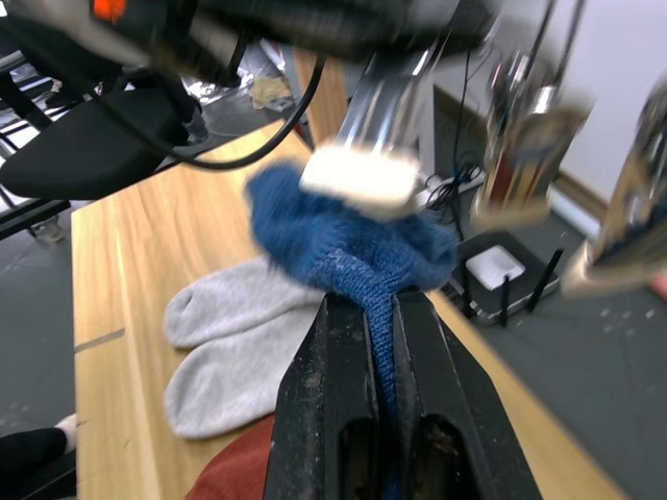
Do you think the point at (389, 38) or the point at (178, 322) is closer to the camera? The point at (389, 38)
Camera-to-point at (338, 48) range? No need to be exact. Roughly 4 in
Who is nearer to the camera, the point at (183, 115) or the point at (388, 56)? The point at (388, 56)
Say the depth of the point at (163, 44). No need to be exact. Roughly 5 in
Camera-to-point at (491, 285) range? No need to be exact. Roughly 40 in
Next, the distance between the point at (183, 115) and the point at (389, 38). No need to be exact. Roughly 47 in
